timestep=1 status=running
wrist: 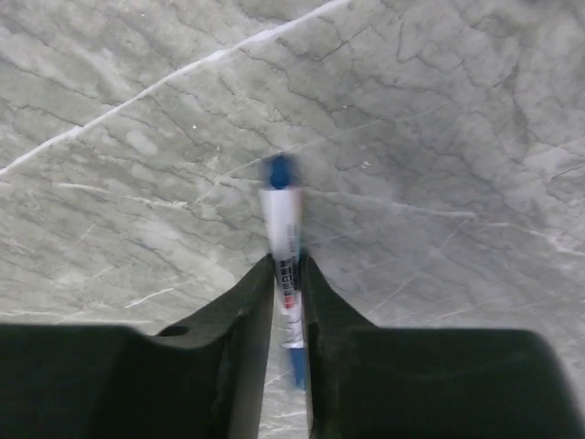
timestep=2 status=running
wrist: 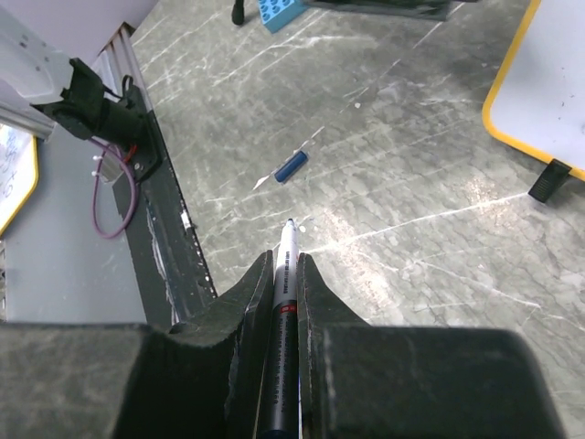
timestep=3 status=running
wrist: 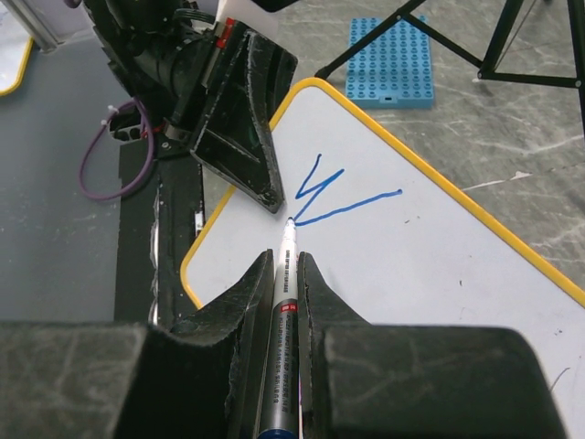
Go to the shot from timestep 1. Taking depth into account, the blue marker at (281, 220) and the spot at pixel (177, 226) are 4.2 cm apart.
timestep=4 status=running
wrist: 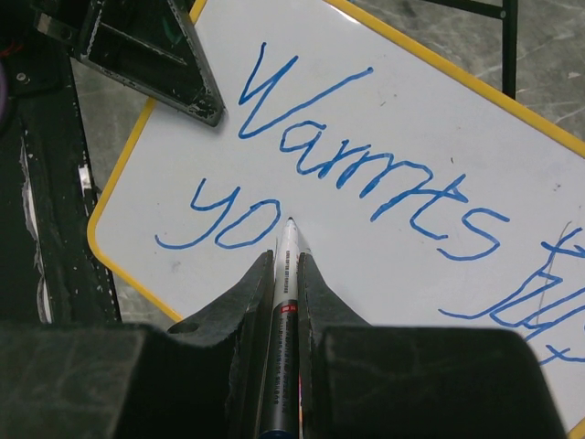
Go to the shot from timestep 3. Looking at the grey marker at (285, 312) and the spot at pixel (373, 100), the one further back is the spot at pixel (373, 100).
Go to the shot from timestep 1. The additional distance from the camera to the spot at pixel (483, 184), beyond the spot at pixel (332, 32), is 2.9 cm.
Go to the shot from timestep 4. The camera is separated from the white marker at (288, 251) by 15.8 cm.
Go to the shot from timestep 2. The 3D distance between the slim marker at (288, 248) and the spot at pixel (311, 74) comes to 32.0 cm.
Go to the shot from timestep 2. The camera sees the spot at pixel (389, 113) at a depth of 35.7 cm.
